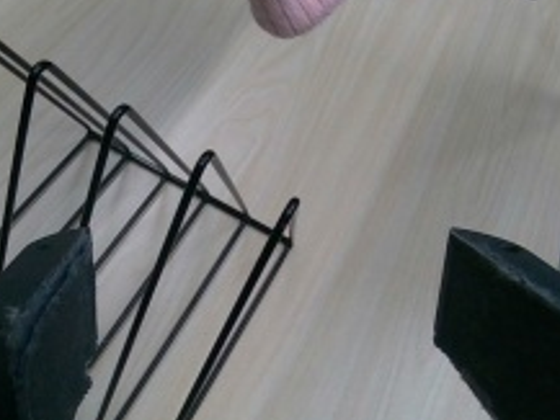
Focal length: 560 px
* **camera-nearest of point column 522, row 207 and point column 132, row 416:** Point column 132, row 416
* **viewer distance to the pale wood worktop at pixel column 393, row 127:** 0.449 m
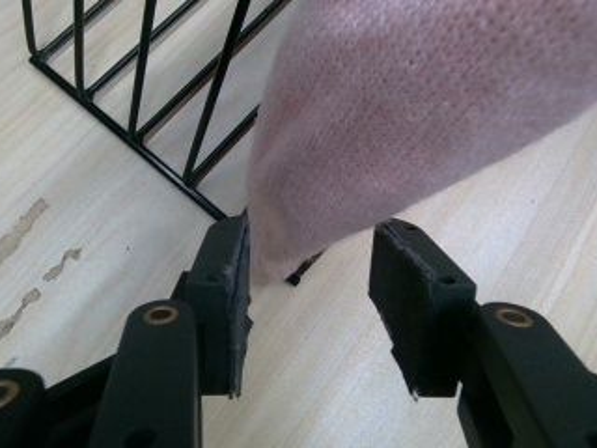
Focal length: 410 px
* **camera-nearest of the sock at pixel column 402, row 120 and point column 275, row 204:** The sock at pixel column 402, row 120
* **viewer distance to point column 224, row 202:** 0.182 m
